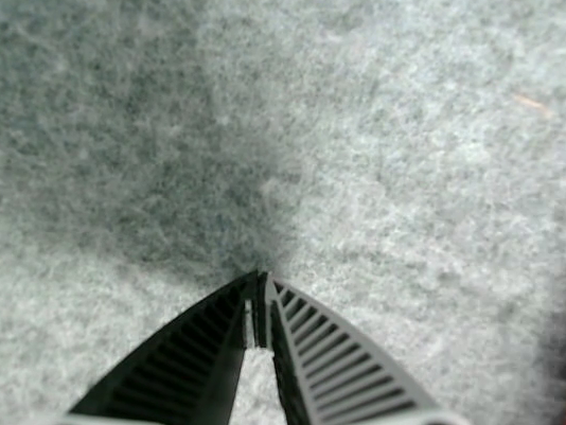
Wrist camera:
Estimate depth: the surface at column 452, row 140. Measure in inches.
4.7
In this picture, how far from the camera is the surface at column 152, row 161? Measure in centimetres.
11.3
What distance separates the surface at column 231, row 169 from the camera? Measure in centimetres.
11.5
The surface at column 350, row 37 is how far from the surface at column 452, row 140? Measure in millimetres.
35
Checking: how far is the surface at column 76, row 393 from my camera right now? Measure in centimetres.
12.8
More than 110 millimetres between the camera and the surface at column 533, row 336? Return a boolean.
True
